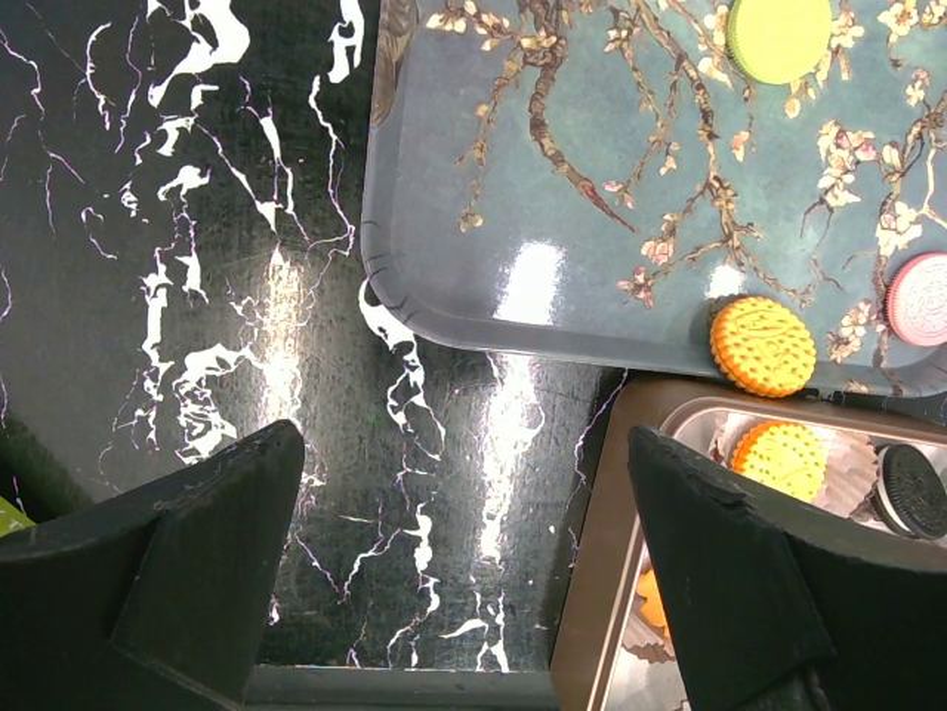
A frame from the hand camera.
For someone standing across from the camera and looking straight back at it, is the pink cookie at pixel (919, 288) to the right or left of the orange cookie at pixel (761, 344)?
left

If horizontal pixel positions are counted from the image's right edge, is the pink cookie at pixel (919, 288)'s value smaller or larger than the gripper's?
smaller

Which way, left or right, would I slide the gripper in a photo edit to move it toward the orange cookie at pixel (761, 344)?
right

